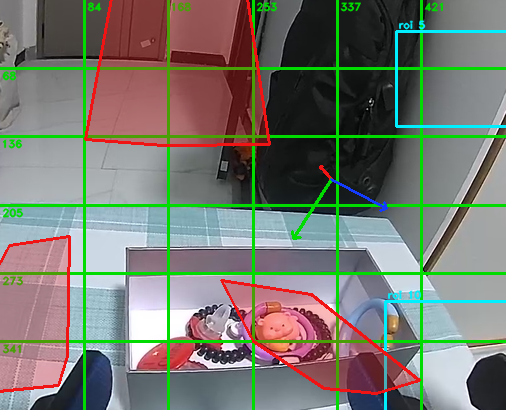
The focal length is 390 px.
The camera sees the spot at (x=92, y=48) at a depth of 224.3 cm.
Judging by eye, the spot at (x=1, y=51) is 115.6 cm from the camera.
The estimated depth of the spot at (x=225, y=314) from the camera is 26.9 cm.
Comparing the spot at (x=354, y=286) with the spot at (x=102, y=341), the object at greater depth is the spot at (x=354, y=286).
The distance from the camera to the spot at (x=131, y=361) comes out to 17.9 cm.
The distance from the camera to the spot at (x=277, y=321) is 26.0 cm.
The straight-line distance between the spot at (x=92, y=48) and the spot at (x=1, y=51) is 117.3 cm.
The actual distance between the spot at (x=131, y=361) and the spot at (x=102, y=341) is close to 8.4 cm.
